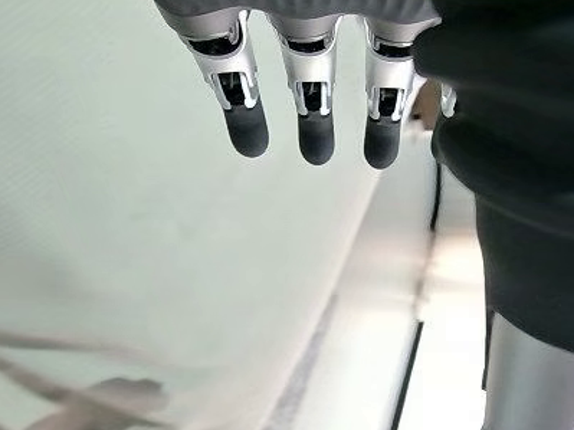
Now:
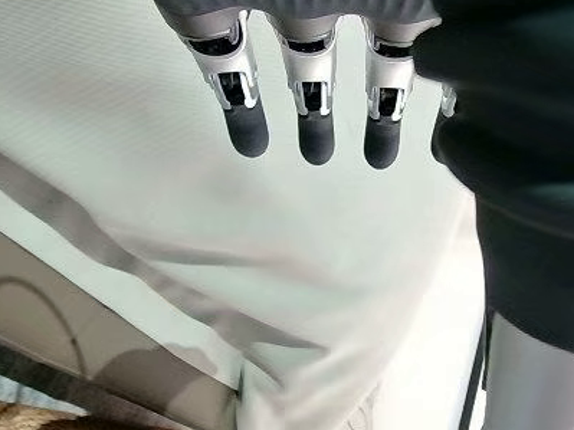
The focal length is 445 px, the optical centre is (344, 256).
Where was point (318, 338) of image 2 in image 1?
[165, 417]
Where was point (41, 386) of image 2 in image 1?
out of view
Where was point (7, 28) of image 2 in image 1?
out of view
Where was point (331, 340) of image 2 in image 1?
[179, 418]
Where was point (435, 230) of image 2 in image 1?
[291, 310]
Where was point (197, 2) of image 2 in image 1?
on the gripper
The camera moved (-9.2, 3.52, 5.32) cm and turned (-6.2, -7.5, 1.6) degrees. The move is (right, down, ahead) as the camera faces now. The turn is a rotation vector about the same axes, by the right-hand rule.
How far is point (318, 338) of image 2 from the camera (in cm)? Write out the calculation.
Match in image 1: (165, 417)
Lens distortion: small
Without the rotation = (165, 417) rotated by (6.2, 7.5, -1.6) degrees = (238, 363)
Shift in x = 238 − 318 = -80 px
Pixels from centre = 238 − 344 = -106 px
Depth = (focal length × move right − pixels from centre × move ahead) ÷ shift = (445 × (-9.2) − (-106) × 5.32) ÷ (-80) = (-4094 − (-563.92)) ÷ (-80) = -3530.08 ÷ (-80) = 44.1 cm
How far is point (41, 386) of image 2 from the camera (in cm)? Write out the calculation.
Match in image 1: out of view, so can't triangulate
Estimated depth ≈ 48.1 cm
